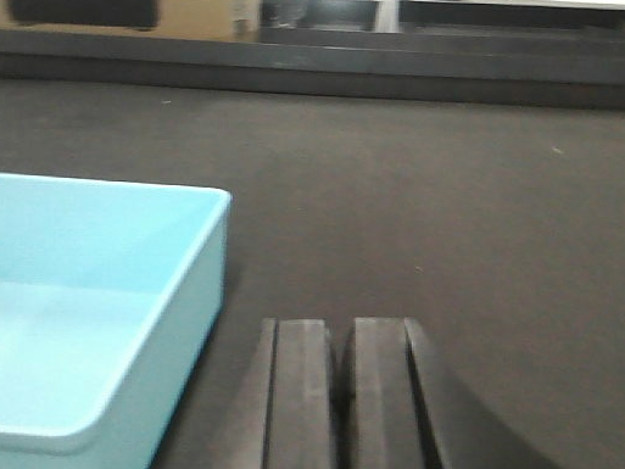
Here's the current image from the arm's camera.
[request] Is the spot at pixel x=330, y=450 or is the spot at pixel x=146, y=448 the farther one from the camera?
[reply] spot at pixel x=146, y=448
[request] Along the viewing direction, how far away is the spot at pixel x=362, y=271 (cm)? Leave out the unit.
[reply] 54.4
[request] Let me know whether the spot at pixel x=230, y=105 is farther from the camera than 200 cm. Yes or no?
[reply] no
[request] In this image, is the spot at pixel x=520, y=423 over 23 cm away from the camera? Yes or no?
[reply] yes
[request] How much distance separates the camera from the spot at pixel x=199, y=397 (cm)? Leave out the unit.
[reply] 41.8
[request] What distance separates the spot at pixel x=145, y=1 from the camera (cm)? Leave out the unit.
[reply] 95.4
